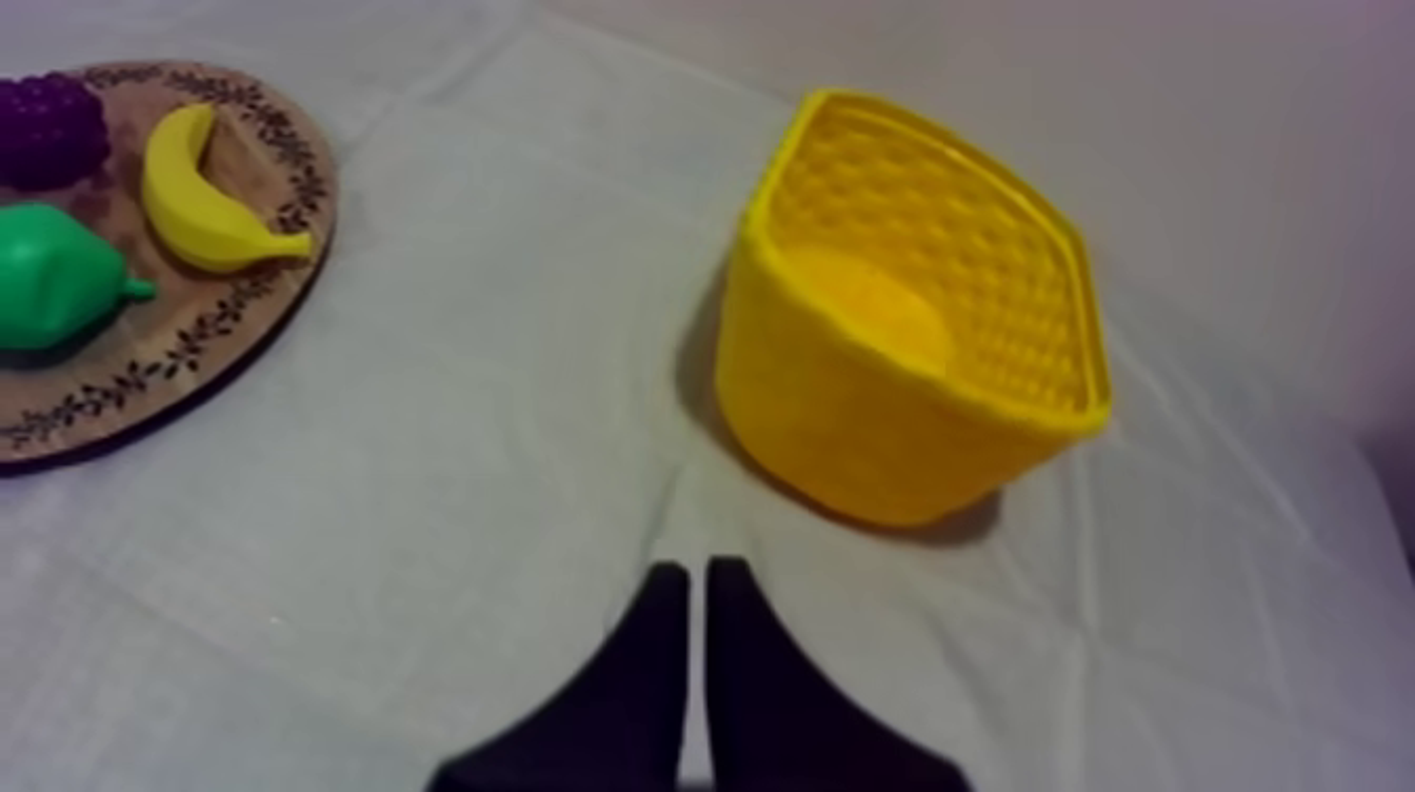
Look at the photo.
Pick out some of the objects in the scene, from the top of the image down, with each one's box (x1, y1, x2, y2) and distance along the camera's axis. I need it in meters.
1. brown decorated plate: [0, 61, 337, 474], 0.259 m
2. yellow basket: [716, 91, 1110, 527], 0.484 m
3. yellow toy banana: [141, 103, 312, 274], 0.303 m
4. green toy pear: [0, 204, 156, 352], 0.247 m

